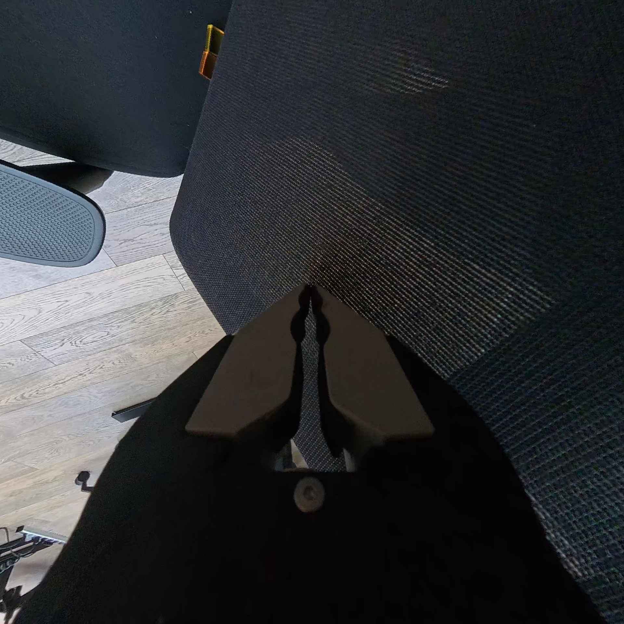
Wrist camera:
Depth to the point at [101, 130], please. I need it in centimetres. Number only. 34.0
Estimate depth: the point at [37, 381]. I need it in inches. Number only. 42.6
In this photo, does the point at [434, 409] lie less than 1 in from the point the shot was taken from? No.
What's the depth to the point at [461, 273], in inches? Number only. 4.2
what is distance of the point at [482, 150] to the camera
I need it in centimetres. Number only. 10.1
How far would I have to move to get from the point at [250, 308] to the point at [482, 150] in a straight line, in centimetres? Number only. 15.1
